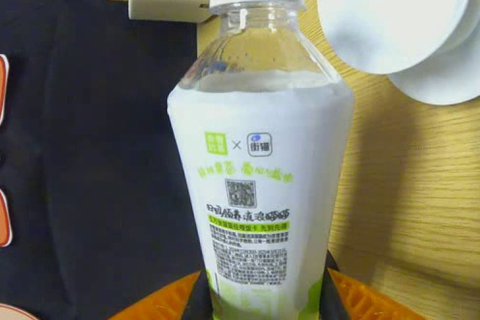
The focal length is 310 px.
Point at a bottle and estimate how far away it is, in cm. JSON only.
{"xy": [263, 100], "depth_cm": 7.9}
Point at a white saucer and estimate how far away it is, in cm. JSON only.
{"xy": [465, 71], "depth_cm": 12.0}
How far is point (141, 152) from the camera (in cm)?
57.8
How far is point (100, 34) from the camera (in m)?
0.547
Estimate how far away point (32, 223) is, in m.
0.447
